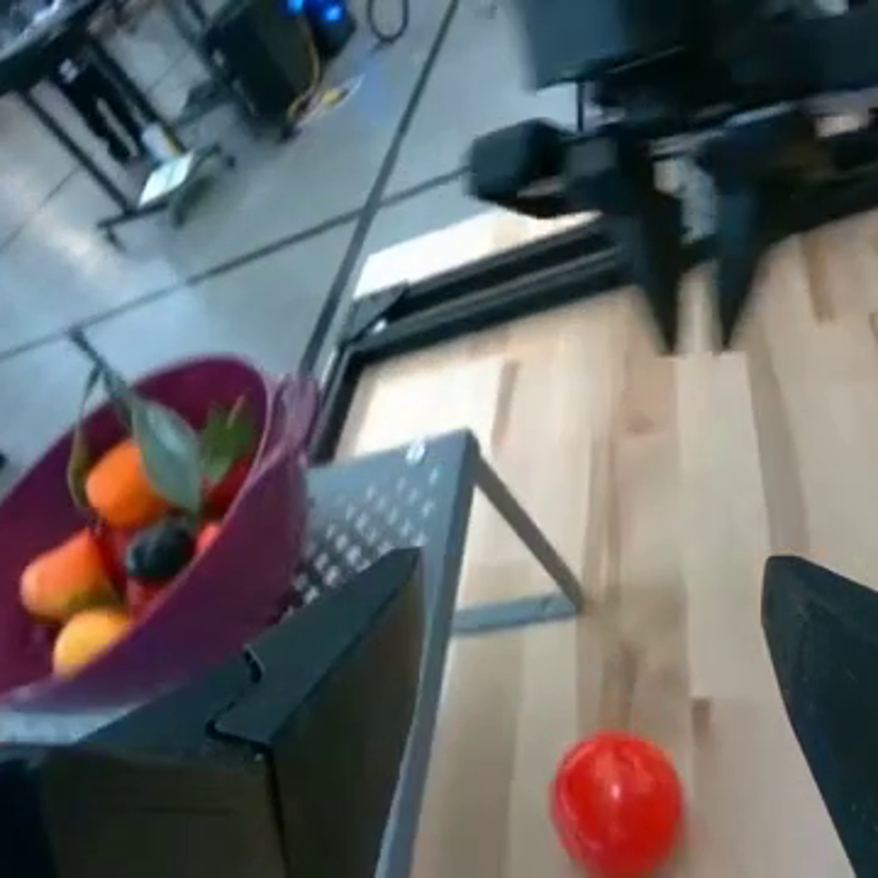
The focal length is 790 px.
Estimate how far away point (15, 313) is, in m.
3.967
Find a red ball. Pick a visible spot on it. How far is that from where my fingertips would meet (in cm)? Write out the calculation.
Where the fingertips would meet: at (597, 584), depth ~ 11.0 cm
Red ball: at (615, 801), depth ~ 30.9 cm
Forward = object depth - fingertip depth = 30.9 - 11.0 = 19.9 cm
Right of the fingertips ~ 2.6 cm
Down from the fingertips ~ 12.0 cm
Total distance = sqrt(forward**2 + right**2 + down**2) = sqrt(19.9**2 + 2.6**2 + 12.0**2) = 23.4 cm
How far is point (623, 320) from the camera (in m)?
0.560
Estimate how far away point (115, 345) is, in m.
3.161
